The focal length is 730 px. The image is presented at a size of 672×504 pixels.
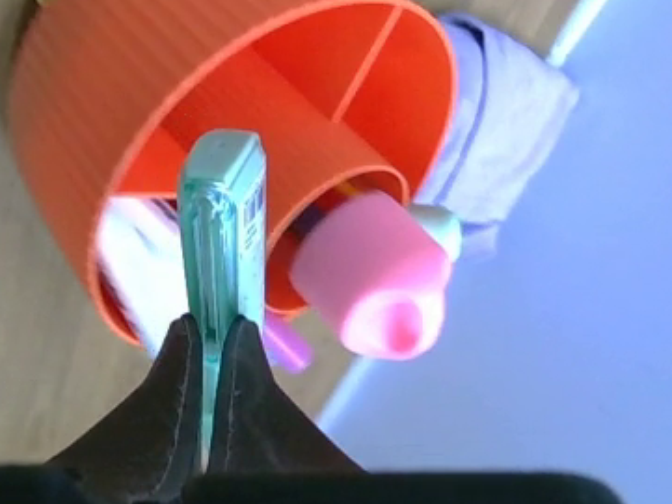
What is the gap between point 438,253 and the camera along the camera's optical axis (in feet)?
0.723

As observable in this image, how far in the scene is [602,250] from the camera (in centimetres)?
54.0

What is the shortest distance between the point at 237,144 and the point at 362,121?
0.185 meters

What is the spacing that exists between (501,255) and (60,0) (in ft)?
1.438

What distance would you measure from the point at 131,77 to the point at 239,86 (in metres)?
0.053

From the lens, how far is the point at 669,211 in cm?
50.7

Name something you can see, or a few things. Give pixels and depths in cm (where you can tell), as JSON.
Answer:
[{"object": "pink plastic tube", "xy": [376, 279], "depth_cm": 21.3}, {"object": "crumpled lilac cloth", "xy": [494, 131]}, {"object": "mint-green plastic highlighter", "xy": [220, 225], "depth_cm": 12.7}, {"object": "round orange ribbed plastic cup", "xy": [149, 30], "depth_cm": 19.7}]

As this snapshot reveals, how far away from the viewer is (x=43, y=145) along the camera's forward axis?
0.711 feet

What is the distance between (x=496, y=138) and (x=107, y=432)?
0.415m

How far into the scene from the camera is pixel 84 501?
0.132ft

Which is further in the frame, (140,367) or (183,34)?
(140,367)

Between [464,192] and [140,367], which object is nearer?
[140,367]

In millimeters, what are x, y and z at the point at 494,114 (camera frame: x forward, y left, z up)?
(441, -92, 81)

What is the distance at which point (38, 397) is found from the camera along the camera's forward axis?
397 millimetres

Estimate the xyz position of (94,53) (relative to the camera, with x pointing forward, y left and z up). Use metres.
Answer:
(0.203, 0.070, 0.057)

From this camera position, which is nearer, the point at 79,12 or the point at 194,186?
the point at 194,186

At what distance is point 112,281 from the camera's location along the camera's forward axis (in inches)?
9.42

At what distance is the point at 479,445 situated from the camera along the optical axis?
62.8cm
